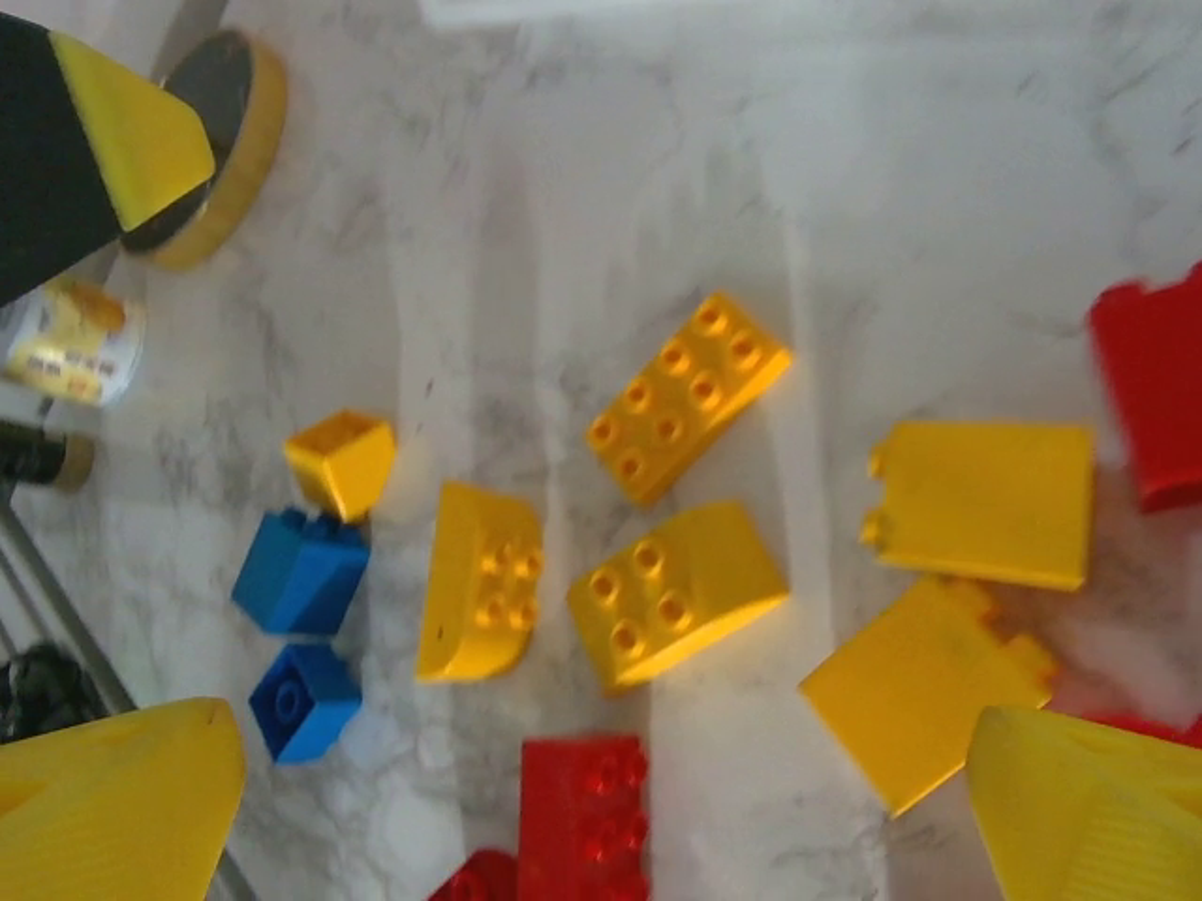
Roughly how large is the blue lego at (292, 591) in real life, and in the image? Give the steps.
Real size ≈ 4.7 cm
Endpoints: (275, 633), (325, 516)
Size in the image = √((325 - 275)² + (633 - 516)²) = 127 px
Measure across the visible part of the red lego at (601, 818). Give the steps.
Real size ≈ 3.5 cm
Endpoints: (521, 818), (647, 818)
Size in the image = 647 - 521 = 126 px
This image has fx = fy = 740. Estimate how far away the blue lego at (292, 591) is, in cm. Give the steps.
Distance from the camera = focal length · real size / size in the image = 740 · 4.7 / 127 = 27.4 cm
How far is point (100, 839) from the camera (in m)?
0.069
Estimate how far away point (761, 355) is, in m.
0.211
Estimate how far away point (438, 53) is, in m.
0.353
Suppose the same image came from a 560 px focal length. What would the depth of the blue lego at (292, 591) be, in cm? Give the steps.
Distance from the camera = focal length · real size / size in the image = 560 · 4.7 / 127 = 20.7 cm
